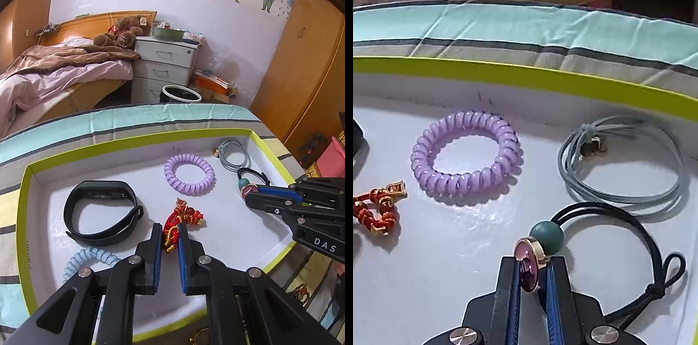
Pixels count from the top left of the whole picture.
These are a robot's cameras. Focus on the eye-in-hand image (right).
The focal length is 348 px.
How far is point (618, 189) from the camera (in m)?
0.149
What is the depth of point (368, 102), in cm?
20.8
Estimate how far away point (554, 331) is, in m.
0.084
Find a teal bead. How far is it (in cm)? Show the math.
Location: (548, 235)
Edge pixels: (537, 223), (560, 249)
Size in pixels = √((560 − 537)² + (249 − 223)²) = 35 px
Physical size ≈ 1.3 cm
Depth = focal length × physical size ÷ size in pixels = 348 × 1.3 ÷ 35 = 12.9 cm
